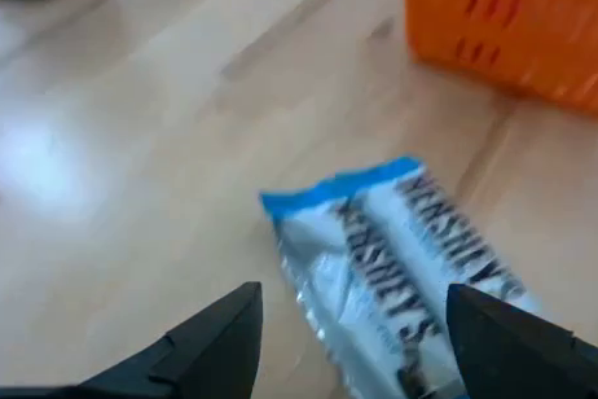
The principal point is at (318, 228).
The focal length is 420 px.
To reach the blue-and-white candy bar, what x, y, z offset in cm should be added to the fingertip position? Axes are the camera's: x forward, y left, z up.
[1.3, -1.6, -0.1]
